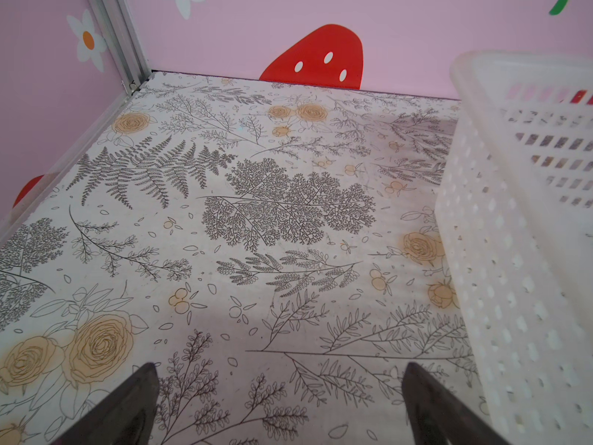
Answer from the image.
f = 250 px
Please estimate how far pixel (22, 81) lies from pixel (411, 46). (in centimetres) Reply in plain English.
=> Between pixel (22, 81) and pixel (411, 46), the distance is 46.2 cm.
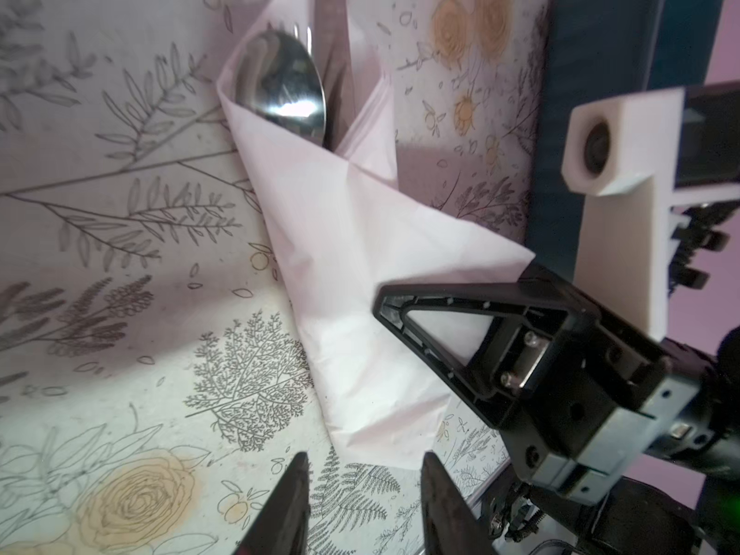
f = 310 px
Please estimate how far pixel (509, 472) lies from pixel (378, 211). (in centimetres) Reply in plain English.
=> Between pixel (509, 472) and pixel (378, 211), the distance is 34.4 cm.
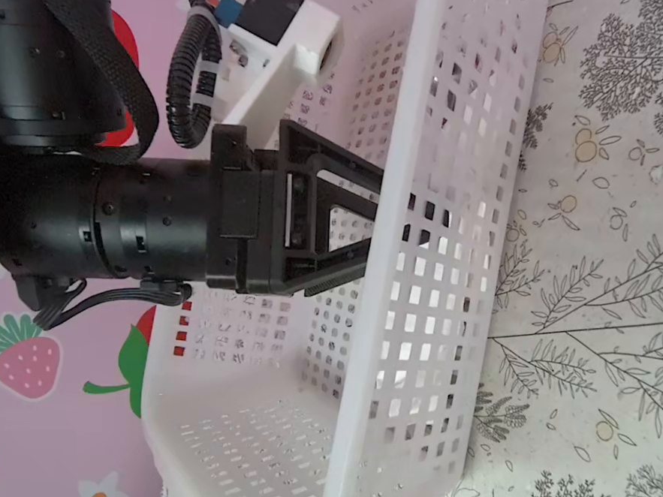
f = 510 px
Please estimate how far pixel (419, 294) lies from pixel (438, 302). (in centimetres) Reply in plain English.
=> Between pixel (419, 294) and pixel (438, 302), the distance is 1.9 cm.
